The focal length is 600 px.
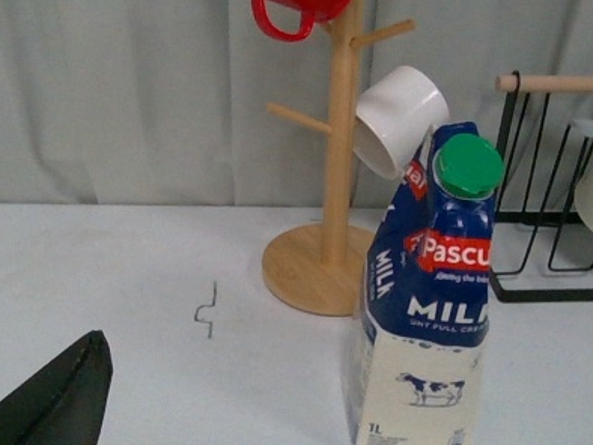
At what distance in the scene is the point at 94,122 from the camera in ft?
1.84

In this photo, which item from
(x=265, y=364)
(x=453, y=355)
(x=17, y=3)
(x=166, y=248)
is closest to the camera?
(x=453, y=355)

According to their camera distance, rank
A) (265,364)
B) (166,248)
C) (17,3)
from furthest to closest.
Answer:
(166,248) > (17,3) > (265,364)

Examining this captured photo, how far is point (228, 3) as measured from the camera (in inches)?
19.38

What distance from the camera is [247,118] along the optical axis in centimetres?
55.4

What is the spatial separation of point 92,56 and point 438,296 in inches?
14.76

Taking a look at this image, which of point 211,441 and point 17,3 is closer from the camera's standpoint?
point 211,441

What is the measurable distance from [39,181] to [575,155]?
53.8 centimetres

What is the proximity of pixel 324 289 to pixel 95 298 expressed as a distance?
194 millimetres

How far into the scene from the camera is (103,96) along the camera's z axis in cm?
54.2

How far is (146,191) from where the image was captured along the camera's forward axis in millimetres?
622

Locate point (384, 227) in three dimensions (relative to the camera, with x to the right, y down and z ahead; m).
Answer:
(0.053, 0.003, 0.362)

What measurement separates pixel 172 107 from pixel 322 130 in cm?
17.1

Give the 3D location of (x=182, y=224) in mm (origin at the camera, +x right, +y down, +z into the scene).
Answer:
(-115, 2, 607)

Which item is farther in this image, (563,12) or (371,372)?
(563,12)

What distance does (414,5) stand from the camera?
19.52 inches

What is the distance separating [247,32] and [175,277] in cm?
22.2

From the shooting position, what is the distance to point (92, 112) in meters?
0.55

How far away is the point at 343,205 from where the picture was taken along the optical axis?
497mm

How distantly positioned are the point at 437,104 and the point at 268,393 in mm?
257

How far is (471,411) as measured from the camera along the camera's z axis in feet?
1.18

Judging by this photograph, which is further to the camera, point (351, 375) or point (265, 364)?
point (265, 364)

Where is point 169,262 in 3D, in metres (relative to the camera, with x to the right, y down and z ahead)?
(-0.117, 0.037, 0.555)
